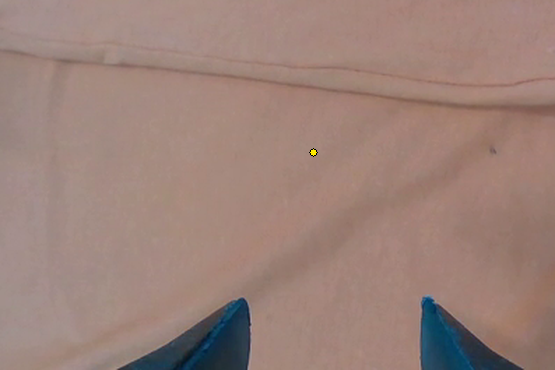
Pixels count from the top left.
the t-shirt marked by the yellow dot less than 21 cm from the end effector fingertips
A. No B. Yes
B
